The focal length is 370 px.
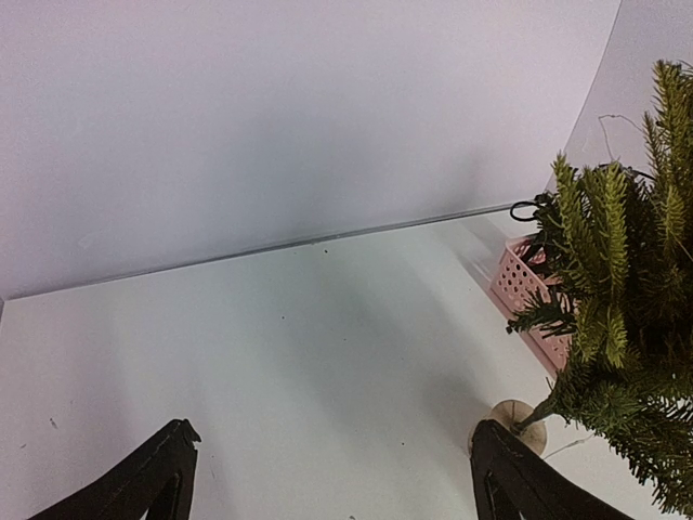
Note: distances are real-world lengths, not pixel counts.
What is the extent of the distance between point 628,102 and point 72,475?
42.94 inches

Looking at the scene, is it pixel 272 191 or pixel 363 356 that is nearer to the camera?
pixel 363 356

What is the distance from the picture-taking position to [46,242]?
371 millimetres

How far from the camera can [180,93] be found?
1.147ft

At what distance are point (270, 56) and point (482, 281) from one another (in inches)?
17.48

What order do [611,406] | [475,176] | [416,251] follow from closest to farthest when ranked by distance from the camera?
1. [611,406]
2. [416,251]
3. [475,176]

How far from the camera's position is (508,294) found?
19.90 inches

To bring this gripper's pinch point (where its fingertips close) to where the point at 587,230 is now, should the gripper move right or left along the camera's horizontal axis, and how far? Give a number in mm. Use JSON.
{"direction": "right", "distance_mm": 111}

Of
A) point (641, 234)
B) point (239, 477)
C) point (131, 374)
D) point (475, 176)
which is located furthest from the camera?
point (475, 176)

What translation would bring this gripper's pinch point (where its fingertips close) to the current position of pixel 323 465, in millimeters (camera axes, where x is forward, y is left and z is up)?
(224, 13, -151)

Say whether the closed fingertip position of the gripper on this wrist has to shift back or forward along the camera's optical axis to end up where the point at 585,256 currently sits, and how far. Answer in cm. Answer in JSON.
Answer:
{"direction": "forward", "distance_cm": 5.6}

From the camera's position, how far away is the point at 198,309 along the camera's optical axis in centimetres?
43.1

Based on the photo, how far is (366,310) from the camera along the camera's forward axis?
47.5 centimetres

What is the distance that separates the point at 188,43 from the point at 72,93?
5.27 inches

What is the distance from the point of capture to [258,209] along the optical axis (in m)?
0.51

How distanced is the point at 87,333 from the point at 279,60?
0.39 meters

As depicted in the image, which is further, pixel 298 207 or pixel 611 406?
pixel 298 207

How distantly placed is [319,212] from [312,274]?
0.343 feet

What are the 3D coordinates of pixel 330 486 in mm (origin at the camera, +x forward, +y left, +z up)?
(301, 6, -219)

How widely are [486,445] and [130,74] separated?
1.350ft

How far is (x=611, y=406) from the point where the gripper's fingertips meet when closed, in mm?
173

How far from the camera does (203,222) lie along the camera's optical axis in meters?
0.48

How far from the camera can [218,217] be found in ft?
1.58

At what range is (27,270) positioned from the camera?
37.7cm

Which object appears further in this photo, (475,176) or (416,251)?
(475,176)

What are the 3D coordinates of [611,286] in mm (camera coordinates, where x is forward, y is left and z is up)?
(143, -132, -16)

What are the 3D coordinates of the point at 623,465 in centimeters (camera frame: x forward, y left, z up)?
(32.7, -37.5, -27.6)
